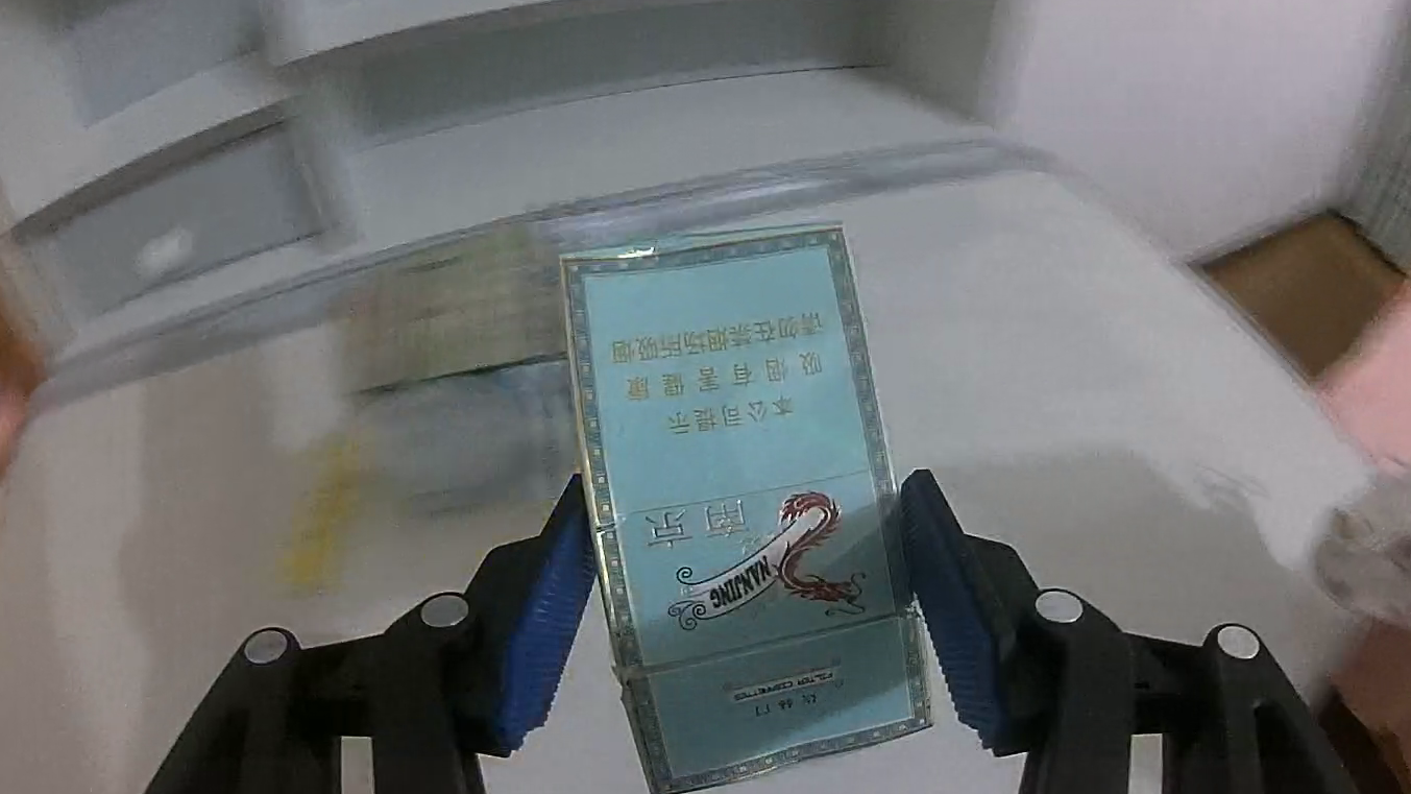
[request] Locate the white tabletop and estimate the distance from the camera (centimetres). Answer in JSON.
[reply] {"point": [1054, 401], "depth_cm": 27.0}
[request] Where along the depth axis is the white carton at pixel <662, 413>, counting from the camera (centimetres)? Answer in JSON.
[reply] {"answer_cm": null}
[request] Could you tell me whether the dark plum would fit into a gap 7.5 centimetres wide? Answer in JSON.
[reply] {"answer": null}
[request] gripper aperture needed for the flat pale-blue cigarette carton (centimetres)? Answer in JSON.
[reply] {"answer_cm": 5.2}
